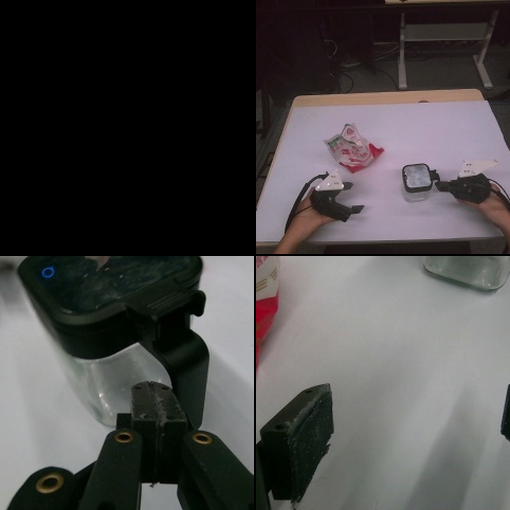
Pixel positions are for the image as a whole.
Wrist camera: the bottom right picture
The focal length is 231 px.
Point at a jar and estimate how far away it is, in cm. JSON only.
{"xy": [473, 269], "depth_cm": 20.0}
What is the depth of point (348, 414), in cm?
12.7
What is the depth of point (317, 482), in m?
0.108
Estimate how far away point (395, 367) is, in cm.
14.6
